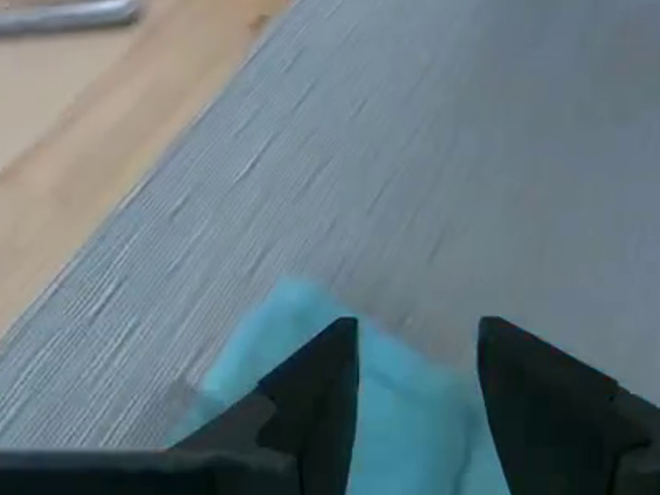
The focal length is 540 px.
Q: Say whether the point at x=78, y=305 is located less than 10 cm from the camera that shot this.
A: no
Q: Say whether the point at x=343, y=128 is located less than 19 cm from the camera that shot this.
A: no
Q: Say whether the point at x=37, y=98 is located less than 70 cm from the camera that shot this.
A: yes
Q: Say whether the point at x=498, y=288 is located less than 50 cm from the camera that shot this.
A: yes
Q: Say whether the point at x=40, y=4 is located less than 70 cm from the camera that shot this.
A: yes
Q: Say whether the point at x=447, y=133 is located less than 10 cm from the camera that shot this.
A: no
